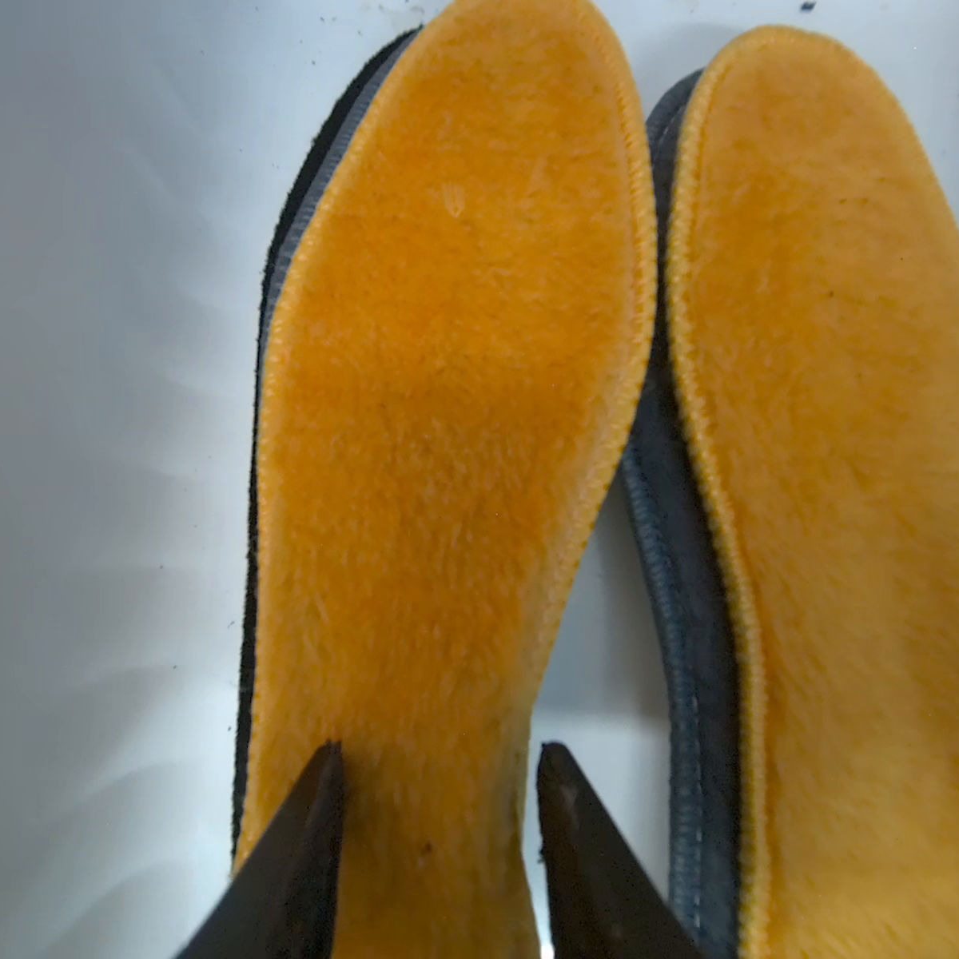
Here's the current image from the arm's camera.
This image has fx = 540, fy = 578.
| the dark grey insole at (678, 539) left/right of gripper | Right |
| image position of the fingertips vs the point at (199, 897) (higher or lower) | Higher |
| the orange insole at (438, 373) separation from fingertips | 7 centimetres |
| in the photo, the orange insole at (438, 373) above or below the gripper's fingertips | Above |
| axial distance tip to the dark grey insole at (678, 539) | 3 centimetres |
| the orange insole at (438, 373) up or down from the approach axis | Up |
